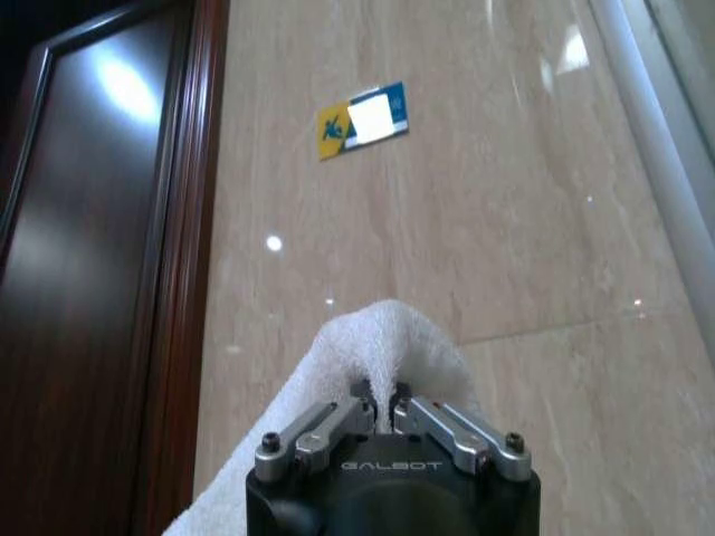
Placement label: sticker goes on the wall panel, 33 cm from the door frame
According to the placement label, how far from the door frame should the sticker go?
33 cm
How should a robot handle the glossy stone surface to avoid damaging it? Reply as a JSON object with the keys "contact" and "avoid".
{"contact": "wipe gently with a soft cloth", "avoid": "scraping it with hard metal parts"}
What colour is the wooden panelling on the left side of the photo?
Dark reddish-brown
Give me the depth of the blue-yellow sticker at (x=361, y=120).
480 mm, roughly.
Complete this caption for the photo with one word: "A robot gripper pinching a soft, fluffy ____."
Towel
